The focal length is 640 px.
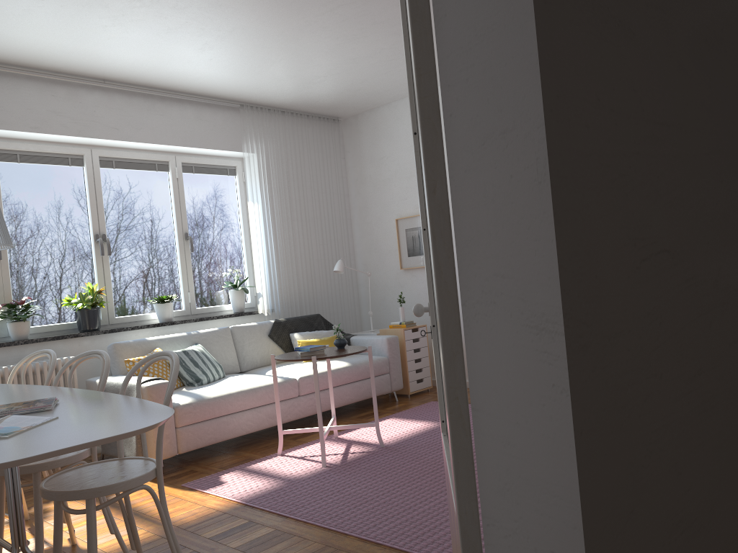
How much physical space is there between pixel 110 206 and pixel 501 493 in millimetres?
5378

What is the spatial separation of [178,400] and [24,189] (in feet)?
6.96

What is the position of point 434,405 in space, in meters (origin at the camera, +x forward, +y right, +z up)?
(5.42, 0.56, -1.00)

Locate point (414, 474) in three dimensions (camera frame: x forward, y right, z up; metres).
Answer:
(3.57, 0.26, -1.05)

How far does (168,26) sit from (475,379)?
168 inches

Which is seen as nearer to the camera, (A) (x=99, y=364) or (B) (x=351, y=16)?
(B) (x=351, y=16)

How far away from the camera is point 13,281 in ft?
15.7

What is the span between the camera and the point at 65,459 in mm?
2619

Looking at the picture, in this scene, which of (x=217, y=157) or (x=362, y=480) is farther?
(x=217, y=157)

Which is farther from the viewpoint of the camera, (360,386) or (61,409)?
(360,386)

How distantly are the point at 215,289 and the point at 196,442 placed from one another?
6.85ft

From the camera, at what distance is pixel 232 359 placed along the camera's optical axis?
17.6 feet

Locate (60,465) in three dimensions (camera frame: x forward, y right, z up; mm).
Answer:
(2604, -1255, -725)

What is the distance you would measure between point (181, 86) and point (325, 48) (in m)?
1.38

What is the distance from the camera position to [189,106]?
5.68 m

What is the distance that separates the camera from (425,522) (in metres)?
2.88

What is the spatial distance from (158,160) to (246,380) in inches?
88.2

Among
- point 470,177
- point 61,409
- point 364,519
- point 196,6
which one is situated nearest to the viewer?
point 470,177

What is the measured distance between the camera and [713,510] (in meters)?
0.77

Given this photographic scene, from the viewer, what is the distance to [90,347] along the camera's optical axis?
4917 millimetres

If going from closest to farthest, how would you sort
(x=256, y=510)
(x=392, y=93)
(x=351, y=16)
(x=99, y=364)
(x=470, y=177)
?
(x=470, y=177) → (x=256, y=510) → (x=351, y=16) → (x=99, y=364) → (x=392, y=93)

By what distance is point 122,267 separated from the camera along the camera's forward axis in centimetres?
541

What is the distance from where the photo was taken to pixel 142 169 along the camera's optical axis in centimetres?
557
